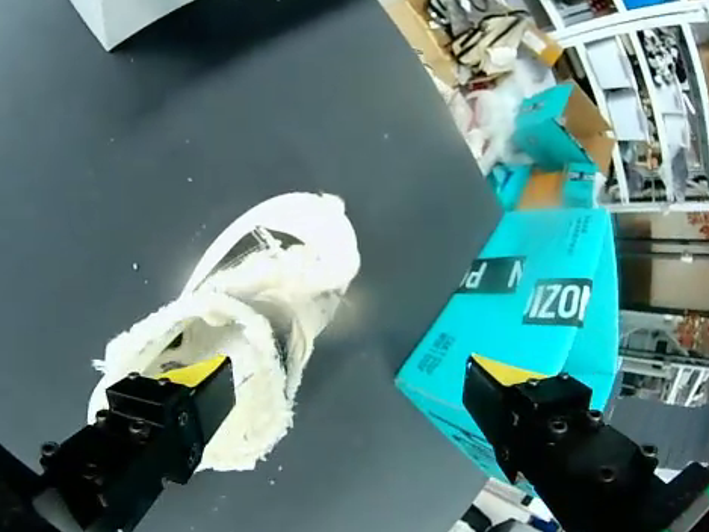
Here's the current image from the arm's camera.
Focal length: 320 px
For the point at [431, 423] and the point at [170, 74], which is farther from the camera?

the point at [431, 423]

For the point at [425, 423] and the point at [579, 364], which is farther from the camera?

the point at [579, 364]

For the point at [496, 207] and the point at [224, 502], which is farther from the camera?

the point at [496, 207]

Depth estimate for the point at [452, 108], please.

1.319 metres

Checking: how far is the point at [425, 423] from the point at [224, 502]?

0.248 metres

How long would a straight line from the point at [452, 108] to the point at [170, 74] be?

1.419 metres

